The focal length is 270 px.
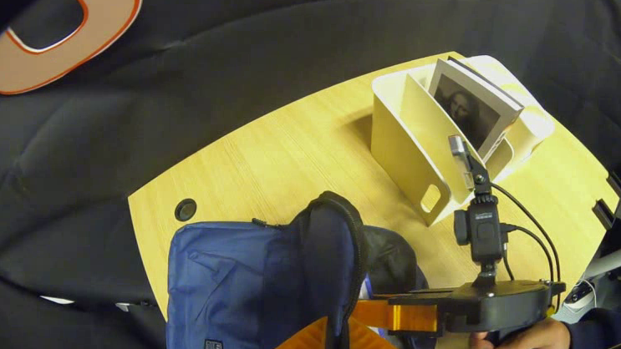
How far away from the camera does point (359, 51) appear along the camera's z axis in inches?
23.28

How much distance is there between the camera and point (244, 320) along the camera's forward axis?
0.971ft

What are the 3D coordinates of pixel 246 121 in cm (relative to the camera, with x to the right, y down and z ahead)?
(-15.8, -15.3, 64.4)

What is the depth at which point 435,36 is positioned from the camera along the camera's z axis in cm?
63.6

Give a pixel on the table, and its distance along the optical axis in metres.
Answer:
[290, 153], 0.591 metres

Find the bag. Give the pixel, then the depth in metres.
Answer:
(231, 295), 0.319 metres

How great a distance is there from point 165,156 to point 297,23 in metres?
0.431

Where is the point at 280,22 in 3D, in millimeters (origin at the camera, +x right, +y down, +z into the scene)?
(-59, -316, 409)

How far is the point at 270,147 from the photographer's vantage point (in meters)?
0.607

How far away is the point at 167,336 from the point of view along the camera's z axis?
0.890 feet

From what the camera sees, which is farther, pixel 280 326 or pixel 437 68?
pixel 437 68

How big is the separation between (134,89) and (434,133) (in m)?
0.540

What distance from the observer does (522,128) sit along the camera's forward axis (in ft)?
1.285

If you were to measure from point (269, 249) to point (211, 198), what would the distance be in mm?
249

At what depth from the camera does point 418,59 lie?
0.740m

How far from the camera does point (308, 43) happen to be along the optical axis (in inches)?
19.49

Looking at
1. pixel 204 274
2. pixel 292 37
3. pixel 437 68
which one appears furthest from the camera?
pixel 292 37

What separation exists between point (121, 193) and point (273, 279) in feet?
1.614

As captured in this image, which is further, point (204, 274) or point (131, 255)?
point (131, 255)

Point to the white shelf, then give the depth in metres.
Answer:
[402, 144], 0.412 metres
